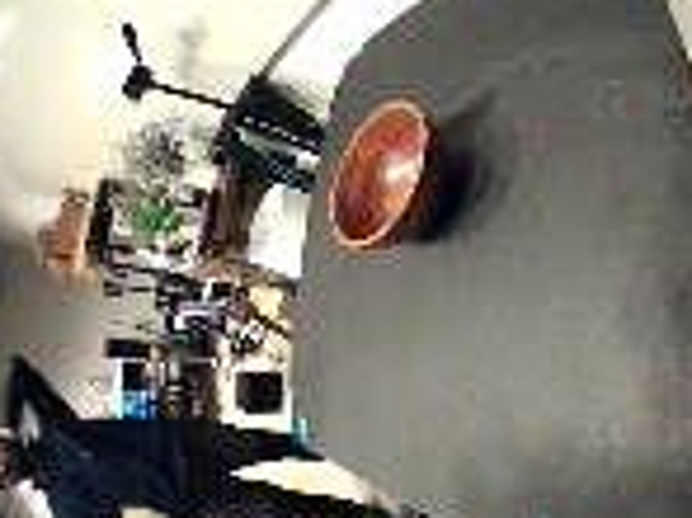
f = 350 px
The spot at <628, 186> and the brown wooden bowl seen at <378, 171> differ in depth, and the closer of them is the spot at <628, 186>.
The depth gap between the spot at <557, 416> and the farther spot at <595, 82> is 1.6 in.
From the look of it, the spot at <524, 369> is 12.1 in from the camera.
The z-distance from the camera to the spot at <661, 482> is 6.7 in.
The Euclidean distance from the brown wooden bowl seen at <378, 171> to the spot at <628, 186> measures 13.3 in.
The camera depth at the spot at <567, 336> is 10.9 in.
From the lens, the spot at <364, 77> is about 31.6 in away.
